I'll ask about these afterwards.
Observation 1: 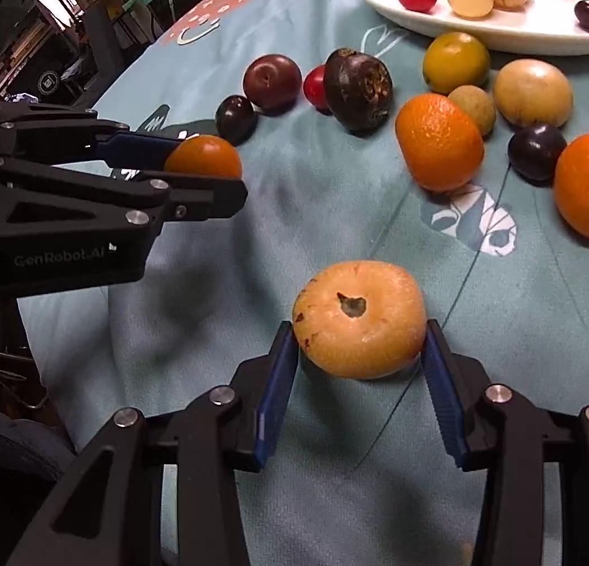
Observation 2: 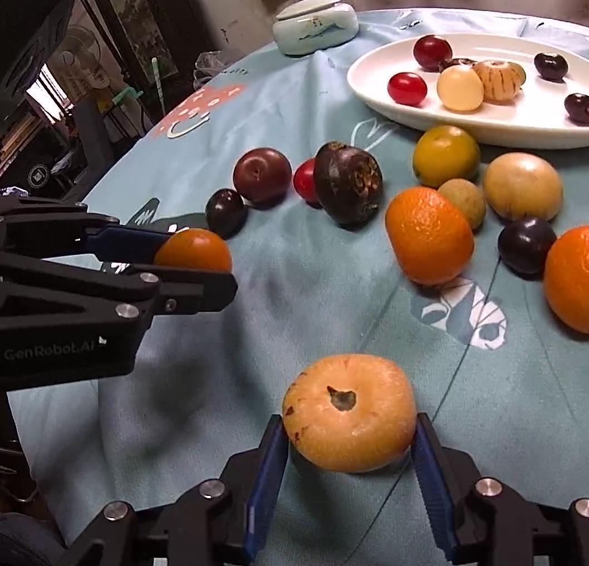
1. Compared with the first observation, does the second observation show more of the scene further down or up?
Up
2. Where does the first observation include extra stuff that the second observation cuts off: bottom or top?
Bottom
